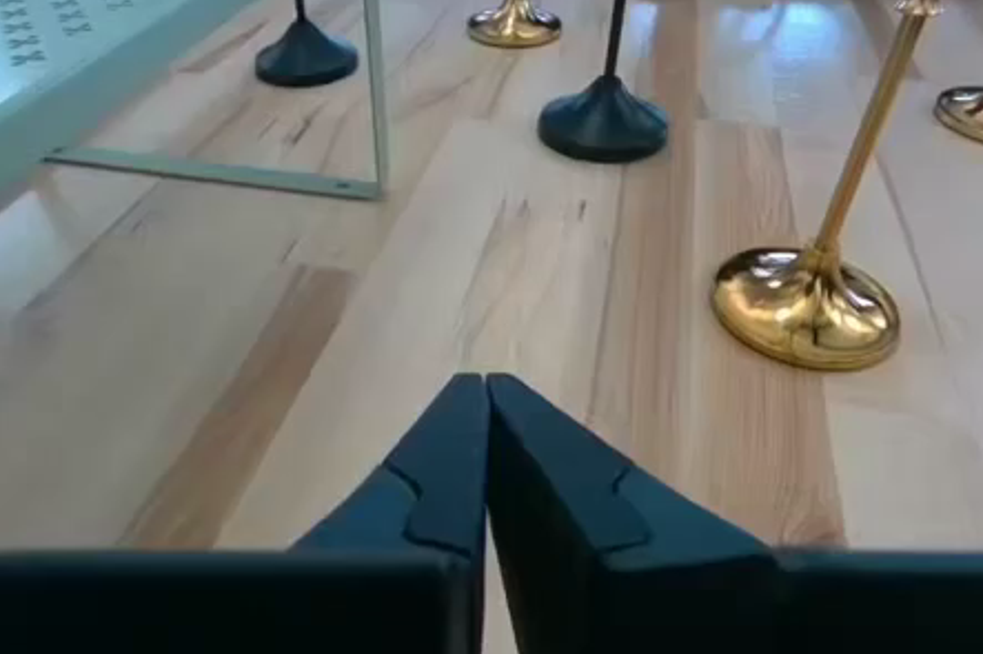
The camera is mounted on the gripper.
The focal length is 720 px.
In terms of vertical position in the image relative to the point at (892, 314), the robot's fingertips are further down.
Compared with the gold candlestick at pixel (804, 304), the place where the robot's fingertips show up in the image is lower.
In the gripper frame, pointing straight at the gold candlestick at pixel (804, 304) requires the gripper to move down.
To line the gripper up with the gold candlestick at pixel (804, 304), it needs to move 13.3 centimetres to the right.
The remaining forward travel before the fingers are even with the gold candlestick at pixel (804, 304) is 15.4 centimetres.
